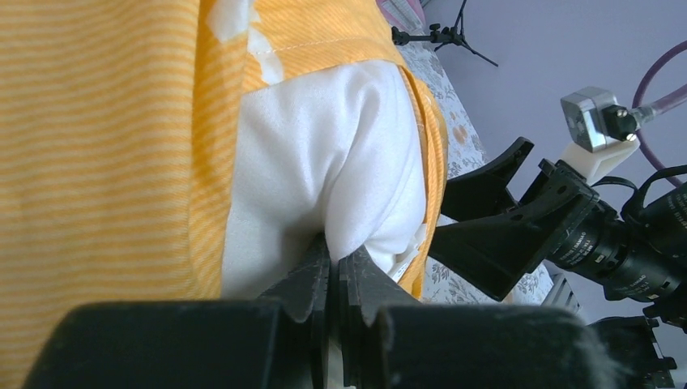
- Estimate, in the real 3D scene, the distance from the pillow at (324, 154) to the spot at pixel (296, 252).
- 36 mm
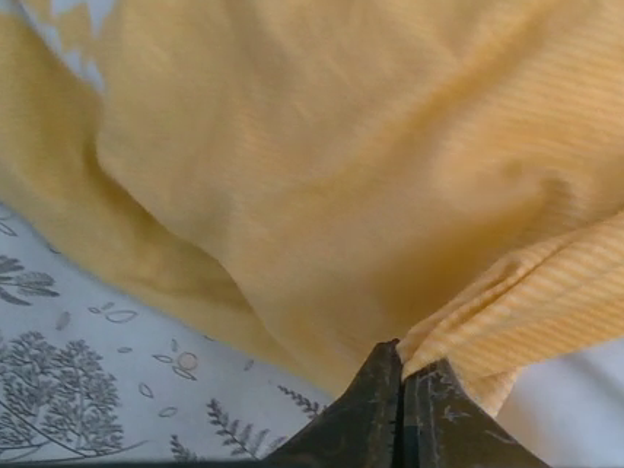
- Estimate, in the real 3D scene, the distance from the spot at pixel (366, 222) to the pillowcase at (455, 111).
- 35 mm
